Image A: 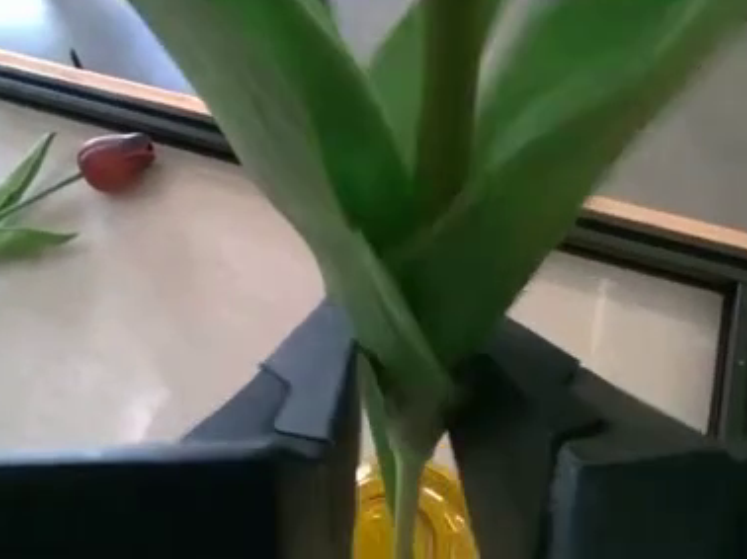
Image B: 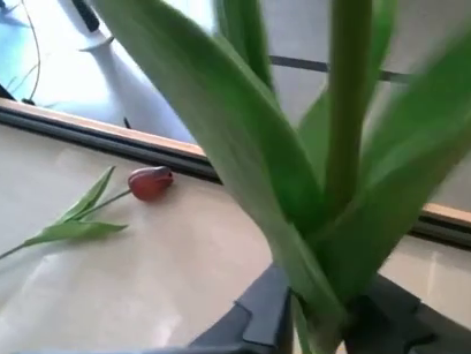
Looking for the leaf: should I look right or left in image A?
Right.
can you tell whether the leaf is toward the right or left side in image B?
Right.
